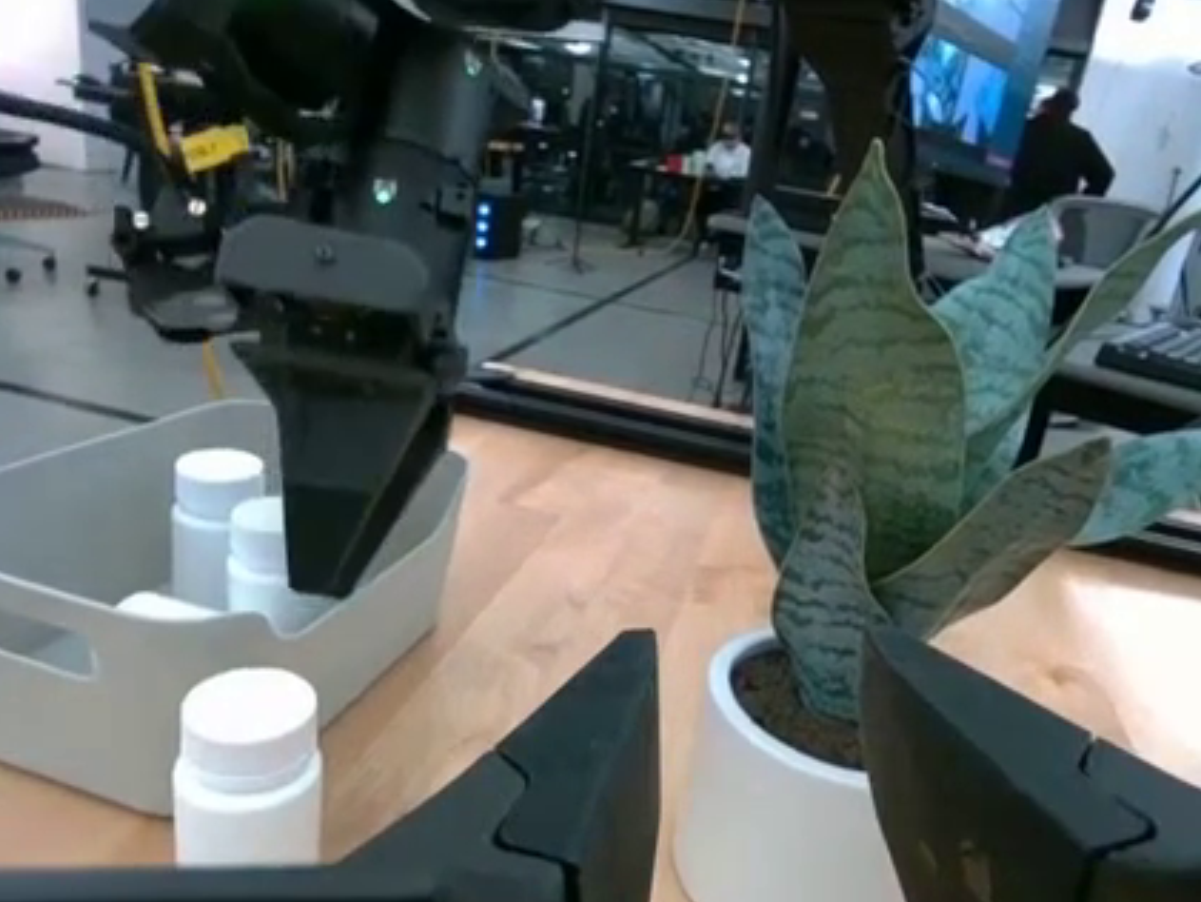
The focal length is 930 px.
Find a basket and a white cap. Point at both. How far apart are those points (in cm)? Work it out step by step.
Basket: pixel (21, 546), depth ≈ 34.9 cm
White cap: pixel (218, 472), depth ≈ 39.5 cm
Difference in the image plane ≈ 6.1 cm
Depth difference = 39.5 - 34.9 = 4.6 cm
Distance = √(difference in the image plane² + depth difference²) = √(6.1² + 4.6²) = 7.6 cm
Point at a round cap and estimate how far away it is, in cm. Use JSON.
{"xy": [249, 709], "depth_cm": 25.6}
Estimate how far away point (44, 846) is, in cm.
28.4
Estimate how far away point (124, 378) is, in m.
3.081
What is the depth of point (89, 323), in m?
3.533
